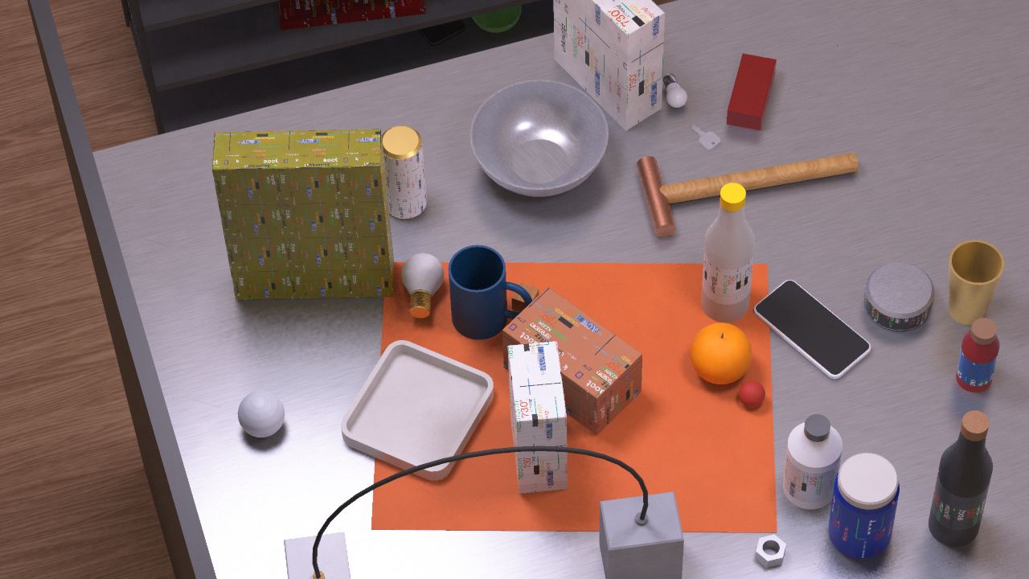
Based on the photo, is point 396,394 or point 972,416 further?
point 396,394

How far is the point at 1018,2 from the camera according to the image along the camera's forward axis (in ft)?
12.51

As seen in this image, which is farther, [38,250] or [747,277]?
[38,250]

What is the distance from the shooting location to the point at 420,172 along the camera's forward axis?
3.57 meters

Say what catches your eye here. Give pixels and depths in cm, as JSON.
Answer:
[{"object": "block", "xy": [751, 92], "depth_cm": 369.7}, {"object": "key", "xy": [707, 138], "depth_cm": 369.1}]

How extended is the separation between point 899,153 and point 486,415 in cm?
66.0

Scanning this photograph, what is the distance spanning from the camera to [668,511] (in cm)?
326.2

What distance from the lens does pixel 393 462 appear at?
342.0 centimetres

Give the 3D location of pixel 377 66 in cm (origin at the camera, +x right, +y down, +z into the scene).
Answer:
(-23.0, -37.5, 477.7)

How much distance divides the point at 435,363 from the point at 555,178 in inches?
12.67

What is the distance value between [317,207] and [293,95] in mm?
1365

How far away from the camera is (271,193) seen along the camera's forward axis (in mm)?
3381

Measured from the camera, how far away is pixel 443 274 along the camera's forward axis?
3.54 metres

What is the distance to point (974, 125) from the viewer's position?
3698 millimetres

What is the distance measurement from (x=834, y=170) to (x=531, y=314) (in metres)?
0.47

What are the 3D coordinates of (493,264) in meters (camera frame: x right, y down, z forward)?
(-0.026, -0.031, 3.495)

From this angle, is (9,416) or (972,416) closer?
(972,416)

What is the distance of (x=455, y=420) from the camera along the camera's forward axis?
136.04 inches
